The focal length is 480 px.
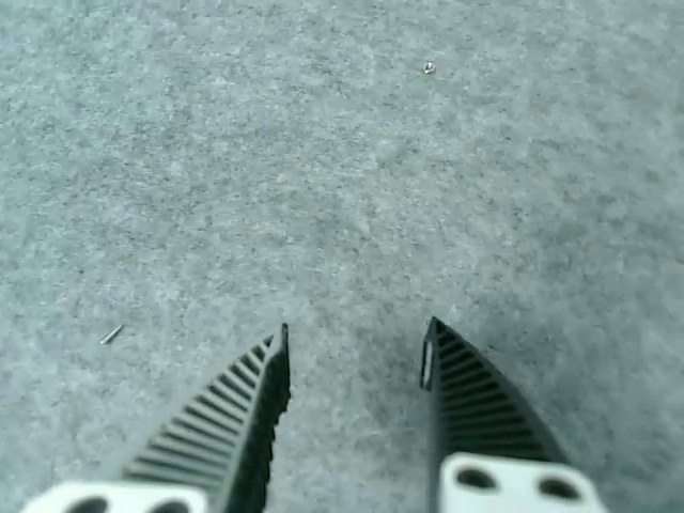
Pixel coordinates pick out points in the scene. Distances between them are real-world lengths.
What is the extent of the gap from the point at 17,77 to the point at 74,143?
38mm

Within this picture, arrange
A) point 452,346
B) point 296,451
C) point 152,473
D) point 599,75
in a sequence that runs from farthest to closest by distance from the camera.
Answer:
point 599,75
point 296,451
point 452,346
point 152,473

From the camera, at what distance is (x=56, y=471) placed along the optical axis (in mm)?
150

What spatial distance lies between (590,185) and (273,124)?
0.114 m

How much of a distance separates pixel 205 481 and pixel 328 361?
0.273ft

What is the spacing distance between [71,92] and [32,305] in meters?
0.080

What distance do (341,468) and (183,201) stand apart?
4.05 inches

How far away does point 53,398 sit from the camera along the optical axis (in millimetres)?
156

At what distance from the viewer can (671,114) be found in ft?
0.580

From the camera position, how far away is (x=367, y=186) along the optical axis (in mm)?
171

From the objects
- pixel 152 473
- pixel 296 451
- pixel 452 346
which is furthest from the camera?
pixel 296 451

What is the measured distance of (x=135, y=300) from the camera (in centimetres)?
16.3

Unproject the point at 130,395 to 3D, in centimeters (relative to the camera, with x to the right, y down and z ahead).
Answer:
(-6.4, 4.6, 15.5)

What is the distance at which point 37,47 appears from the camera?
189 millimetres

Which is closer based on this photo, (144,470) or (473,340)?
(144,470)

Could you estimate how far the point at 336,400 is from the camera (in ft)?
0.504

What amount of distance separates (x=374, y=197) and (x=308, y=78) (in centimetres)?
5.4

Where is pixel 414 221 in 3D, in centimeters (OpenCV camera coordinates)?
(2.9, -1.0, 16.8)

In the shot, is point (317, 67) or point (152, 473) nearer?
point (152, 473)

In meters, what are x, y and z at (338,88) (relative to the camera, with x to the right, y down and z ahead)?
(0.003, -0.061, 0.183)

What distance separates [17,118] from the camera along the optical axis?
18.1 cm

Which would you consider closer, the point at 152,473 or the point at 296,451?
the point at 152,473

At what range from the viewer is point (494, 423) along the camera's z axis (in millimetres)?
90
